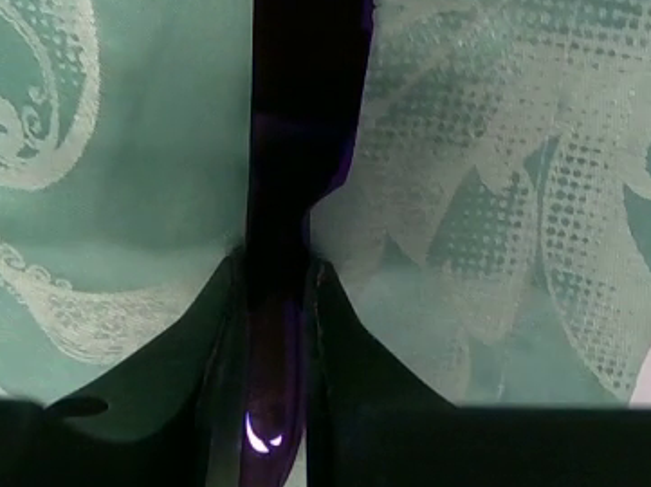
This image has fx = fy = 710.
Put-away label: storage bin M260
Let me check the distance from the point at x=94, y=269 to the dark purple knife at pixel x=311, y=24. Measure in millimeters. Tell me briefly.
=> It comes to 72 millimetres.
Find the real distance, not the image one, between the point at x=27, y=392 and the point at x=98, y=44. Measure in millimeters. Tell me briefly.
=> Around 93 millimetres, point to point.
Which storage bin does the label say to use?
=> Bin M260
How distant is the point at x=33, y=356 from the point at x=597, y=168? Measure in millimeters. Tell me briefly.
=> Close to 132 millimetres.
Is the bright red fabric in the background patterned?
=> The fabric is patterned, but it is pale green with whitish designs, not bright red.
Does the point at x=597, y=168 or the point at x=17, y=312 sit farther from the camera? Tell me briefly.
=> The point at x=17, y=312 is further.
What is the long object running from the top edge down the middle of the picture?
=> It is a dark purple knife.
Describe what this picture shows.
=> Dark gripper fingers hold a dark, purplish knife over a pale green cloth with whitish leafy and swirling patterns.
